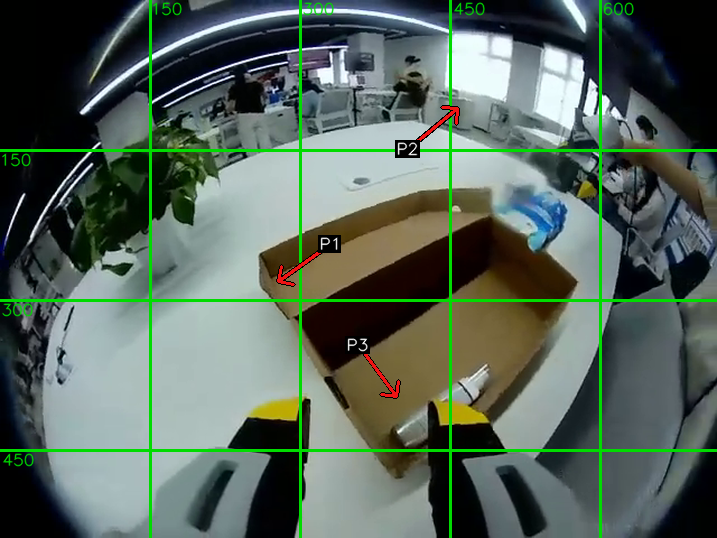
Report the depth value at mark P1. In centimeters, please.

The estimated depth of mark P1 from the camera is 29.1 cm.

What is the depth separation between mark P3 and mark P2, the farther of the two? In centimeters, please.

Behind mark P3, at a greater camera distance, sits mark P2, by 294.2 cm.

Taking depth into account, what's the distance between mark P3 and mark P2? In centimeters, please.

The distance separating mark P3 and mark P2 is roughly 486.3 cm.

